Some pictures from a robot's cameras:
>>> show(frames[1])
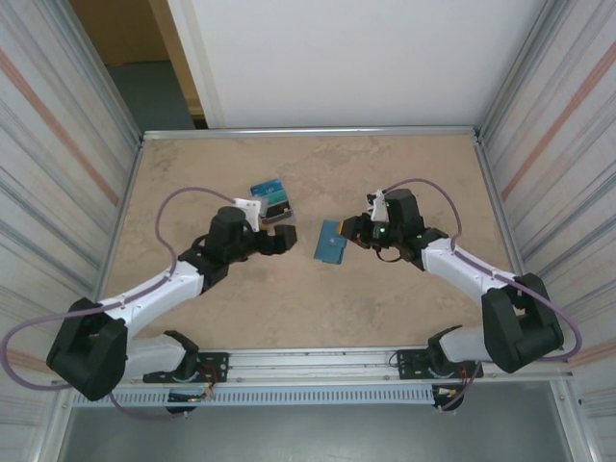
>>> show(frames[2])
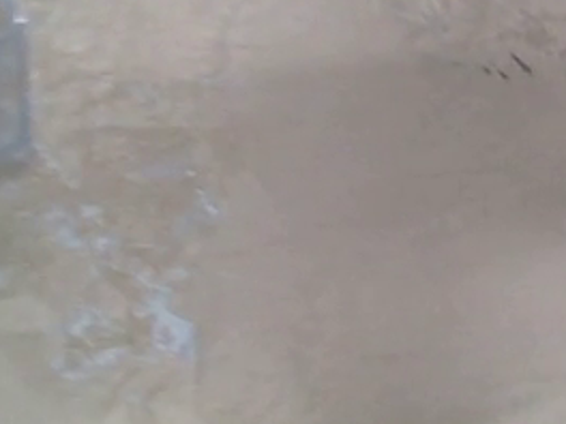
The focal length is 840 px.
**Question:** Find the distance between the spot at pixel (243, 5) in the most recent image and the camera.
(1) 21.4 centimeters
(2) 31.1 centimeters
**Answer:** (2)

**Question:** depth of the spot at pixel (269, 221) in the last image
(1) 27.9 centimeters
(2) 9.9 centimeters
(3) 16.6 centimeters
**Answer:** (1)

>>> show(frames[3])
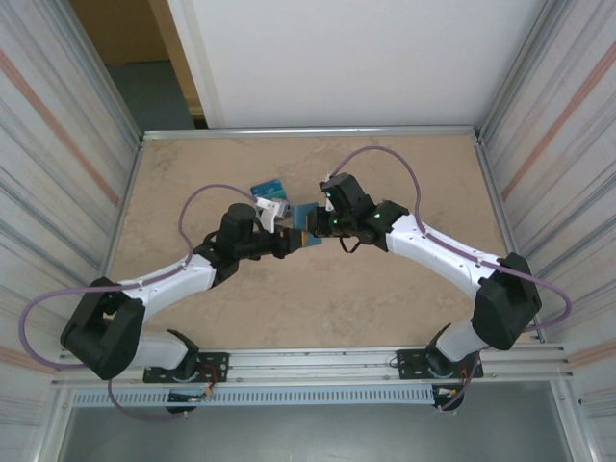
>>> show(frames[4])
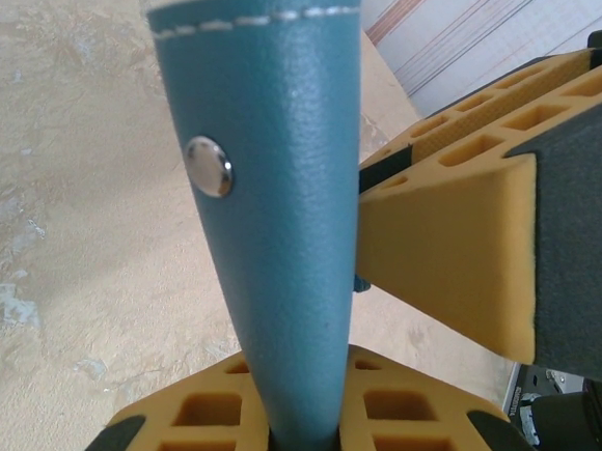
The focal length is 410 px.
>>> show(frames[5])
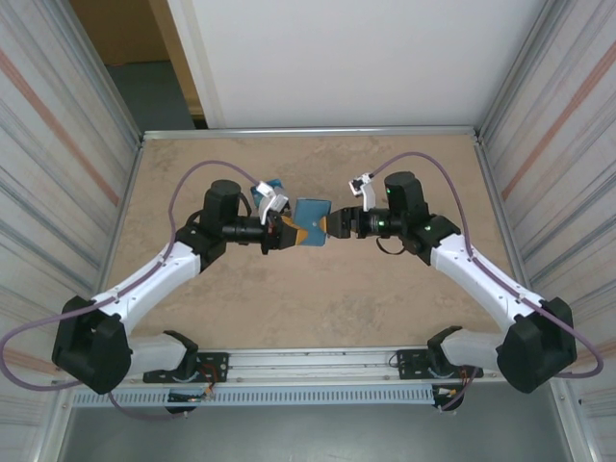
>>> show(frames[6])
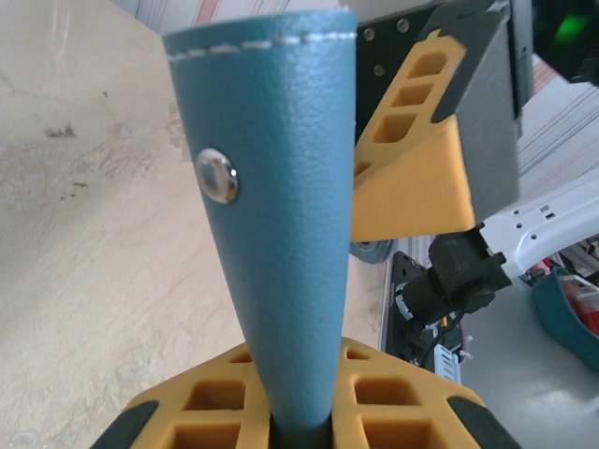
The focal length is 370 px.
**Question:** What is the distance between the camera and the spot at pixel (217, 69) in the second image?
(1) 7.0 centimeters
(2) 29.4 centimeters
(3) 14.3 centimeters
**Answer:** (2)

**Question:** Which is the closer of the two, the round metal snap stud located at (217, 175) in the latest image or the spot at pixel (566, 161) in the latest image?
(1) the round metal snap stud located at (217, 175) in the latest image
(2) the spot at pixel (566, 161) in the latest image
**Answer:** (1)

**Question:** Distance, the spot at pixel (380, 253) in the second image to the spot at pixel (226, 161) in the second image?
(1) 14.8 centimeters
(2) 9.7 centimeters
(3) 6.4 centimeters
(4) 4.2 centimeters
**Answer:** (3)

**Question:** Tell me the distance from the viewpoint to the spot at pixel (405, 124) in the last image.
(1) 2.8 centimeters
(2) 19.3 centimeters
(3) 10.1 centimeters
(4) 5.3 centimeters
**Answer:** (3)

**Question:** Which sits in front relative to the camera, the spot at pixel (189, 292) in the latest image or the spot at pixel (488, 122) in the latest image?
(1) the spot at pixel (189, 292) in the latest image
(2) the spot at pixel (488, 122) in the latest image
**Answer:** (2)

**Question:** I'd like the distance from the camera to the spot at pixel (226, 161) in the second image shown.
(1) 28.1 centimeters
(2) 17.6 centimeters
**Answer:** (1)

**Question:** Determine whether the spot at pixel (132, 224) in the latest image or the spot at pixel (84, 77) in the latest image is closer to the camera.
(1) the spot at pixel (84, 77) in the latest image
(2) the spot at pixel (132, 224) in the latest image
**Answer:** (2)

